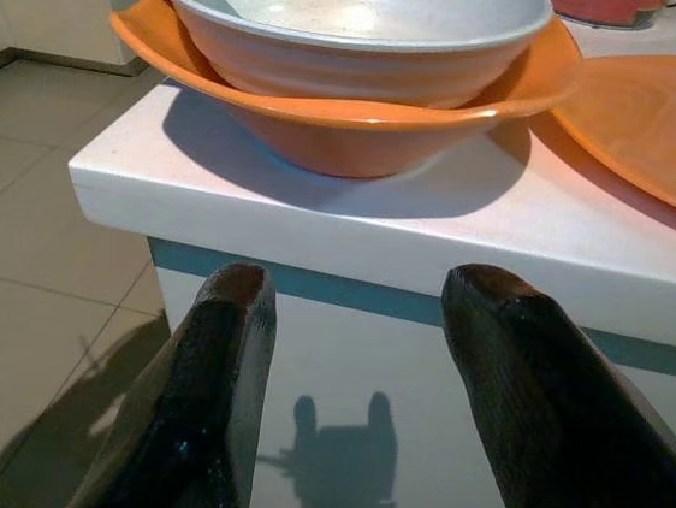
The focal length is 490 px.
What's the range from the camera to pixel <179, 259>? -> 263 mm
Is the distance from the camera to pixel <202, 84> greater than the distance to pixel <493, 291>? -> Yep
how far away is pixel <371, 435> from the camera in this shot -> 350 mm
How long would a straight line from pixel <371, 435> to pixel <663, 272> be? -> 228 mm
